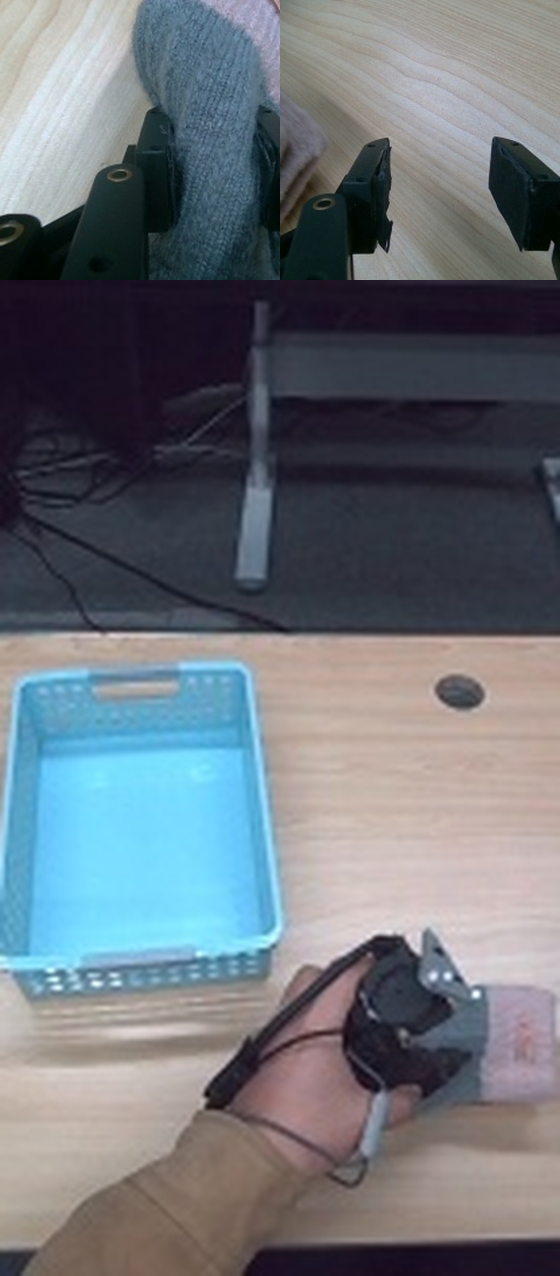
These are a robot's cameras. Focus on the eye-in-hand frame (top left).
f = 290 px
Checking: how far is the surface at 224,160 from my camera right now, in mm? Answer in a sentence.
The surface at 224,160 is at a depth of 70 millimetres.
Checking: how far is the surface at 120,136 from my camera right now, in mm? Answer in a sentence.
The surface at 120,136 is at a depth of 154 millimetres.
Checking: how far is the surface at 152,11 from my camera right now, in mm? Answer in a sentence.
The surface at 152,11 is at a depth of 79 millimetres.
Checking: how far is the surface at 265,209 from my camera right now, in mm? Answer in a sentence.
The surface at 265,209 is at a depth of 74 millimetres.
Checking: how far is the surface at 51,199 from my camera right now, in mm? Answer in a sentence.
The surface at 51,199 is at a depth of 147 millimetres.
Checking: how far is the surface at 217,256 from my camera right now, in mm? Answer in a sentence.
The surface at 217,256 is at a depth of 70 millimetres.
